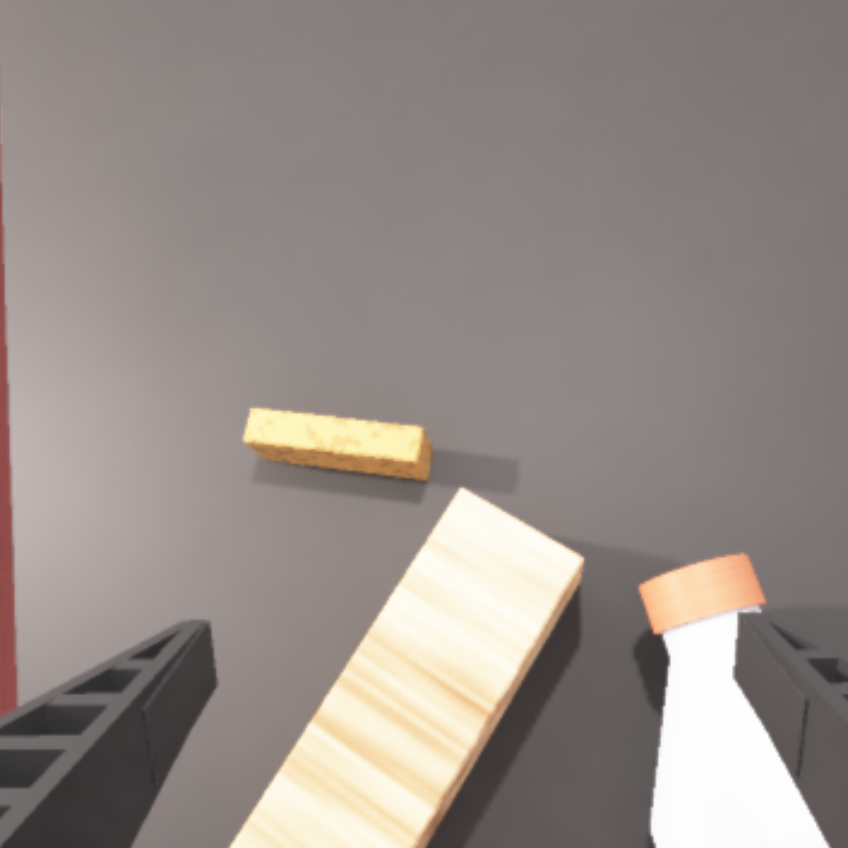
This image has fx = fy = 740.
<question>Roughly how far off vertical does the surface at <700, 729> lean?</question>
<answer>41°</answer>
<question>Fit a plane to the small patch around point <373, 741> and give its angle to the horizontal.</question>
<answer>0°</answer>
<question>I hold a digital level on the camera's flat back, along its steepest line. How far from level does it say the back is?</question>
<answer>24°</answer>
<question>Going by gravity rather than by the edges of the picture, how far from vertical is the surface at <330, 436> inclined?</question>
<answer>89°</answer>
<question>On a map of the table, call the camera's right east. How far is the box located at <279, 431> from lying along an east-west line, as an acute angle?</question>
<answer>10°</answer>
